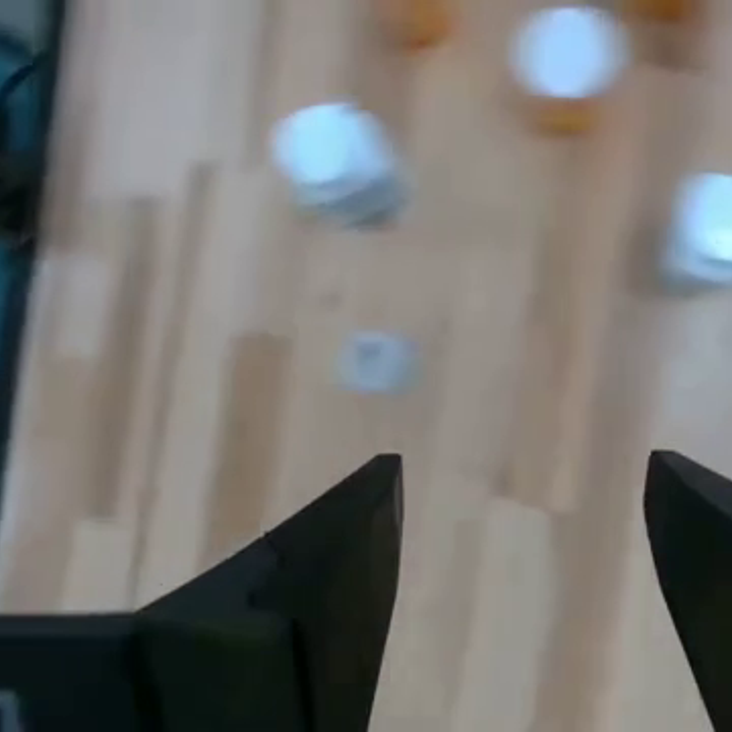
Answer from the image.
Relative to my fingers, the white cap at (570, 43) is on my right.
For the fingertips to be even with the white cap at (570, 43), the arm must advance 26 cm.
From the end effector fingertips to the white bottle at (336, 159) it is 25 cm.
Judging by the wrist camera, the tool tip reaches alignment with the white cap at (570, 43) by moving up.
